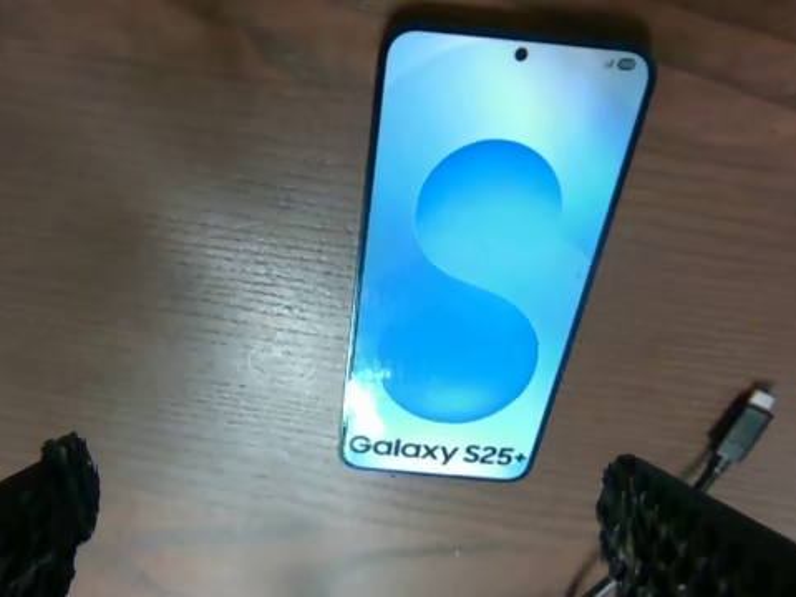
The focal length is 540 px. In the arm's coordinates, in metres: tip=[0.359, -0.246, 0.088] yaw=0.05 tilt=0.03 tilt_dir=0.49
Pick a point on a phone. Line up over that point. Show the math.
Phone: pixel (511, 110)
Going straight down, the gripper lands at: (337, 276)
Error right in the picture ≈ 0.048 m
Error up in the picture ≈ 0.055 m
Picture right, in the arm's axes = (cos(yaw), sin(yaw)) = (cos(0.05), sin(0.05)) = (0.999, 0.050)
Picture up, in the arm's axes = (-sin(yaw), cos(yaw)) = (-0.050, 0.999)
Move = error right × picture right + error up × picture up = 0.048 × (0.999, 0.050) + 0.055 × (-0.050, 0.999) = (0.045, 0.057) m
Goal = tip + move = (0.359, -0.246) + (0.045, 0.057) = (0.404, -0.189) m
Distance to move = √(0.045² + 0.057²) = 0.073 m
Lined up before the move (within 0.02 m)? 0.073 ≥ 0.02, so no
